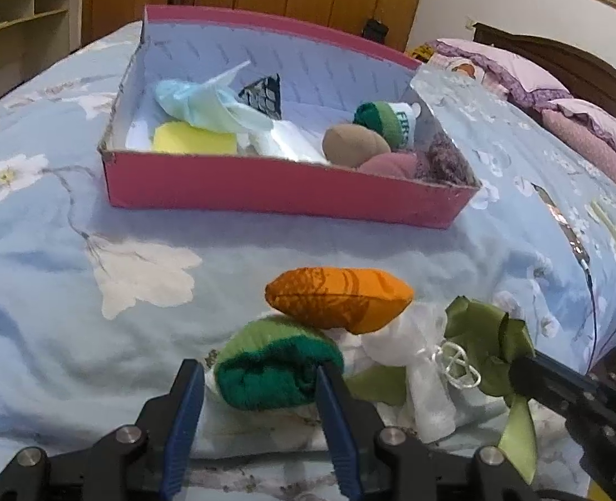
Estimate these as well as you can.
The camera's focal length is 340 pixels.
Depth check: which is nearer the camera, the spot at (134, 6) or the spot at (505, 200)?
spot at (505, 200)
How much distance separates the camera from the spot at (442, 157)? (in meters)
0.255
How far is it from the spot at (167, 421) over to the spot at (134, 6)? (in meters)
3.527
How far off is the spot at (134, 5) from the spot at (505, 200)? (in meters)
3.412
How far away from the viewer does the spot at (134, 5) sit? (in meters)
2.248
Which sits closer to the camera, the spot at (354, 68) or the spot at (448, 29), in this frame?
spot at (354, 68)
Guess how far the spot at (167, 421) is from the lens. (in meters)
0.076
